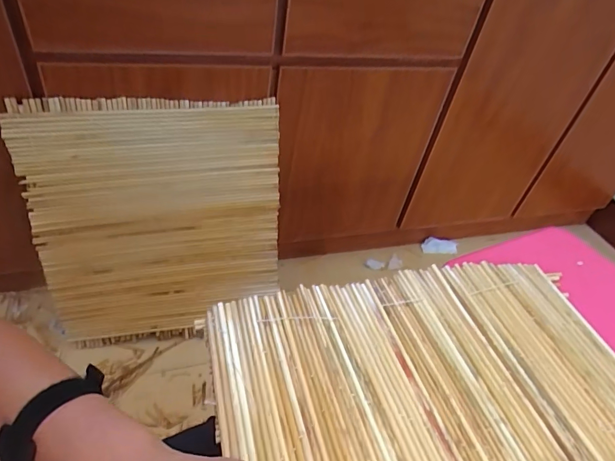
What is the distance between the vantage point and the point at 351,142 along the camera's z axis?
873 millimetres

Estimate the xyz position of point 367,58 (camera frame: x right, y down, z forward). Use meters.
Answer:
(0.108, -0.319, 0.768)

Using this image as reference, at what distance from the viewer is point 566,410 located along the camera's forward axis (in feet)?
1.320

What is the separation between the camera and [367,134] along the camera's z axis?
0.872 metres

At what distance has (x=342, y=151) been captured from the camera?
0.880 m

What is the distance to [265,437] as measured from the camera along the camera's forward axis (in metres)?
0.336

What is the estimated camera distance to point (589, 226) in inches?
54.98

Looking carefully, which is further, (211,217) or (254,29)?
(211,217)

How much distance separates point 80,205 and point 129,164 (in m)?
0.114

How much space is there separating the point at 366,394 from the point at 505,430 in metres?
0.125

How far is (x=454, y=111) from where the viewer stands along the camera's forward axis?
3.235 feet

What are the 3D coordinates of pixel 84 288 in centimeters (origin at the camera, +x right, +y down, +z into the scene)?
(-43.5, 11.3, 76.8)

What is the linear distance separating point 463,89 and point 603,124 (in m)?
0.469

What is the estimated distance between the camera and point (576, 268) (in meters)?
0.591

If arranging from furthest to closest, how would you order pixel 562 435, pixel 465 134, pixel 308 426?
pixel 465 134, pixel 562 435, pixel 308 426

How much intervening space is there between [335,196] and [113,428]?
2.422ft

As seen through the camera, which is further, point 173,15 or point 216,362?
point 173,15

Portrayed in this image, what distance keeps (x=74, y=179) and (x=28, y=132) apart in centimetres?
9.6

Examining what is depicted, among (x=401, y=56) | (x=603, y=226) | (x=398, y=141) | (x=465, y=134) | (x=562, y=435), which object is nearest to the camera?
(x=562, y=435)

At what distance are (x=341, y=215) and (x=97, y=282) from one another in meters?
0.568

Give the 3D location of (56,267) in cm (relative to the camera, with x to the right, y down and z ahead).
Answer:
(-46.7, 6.9, 73.3)

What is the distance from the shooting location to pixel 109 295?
0.789m

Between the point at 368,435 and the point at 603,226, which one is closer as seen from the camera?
the point at 368,435
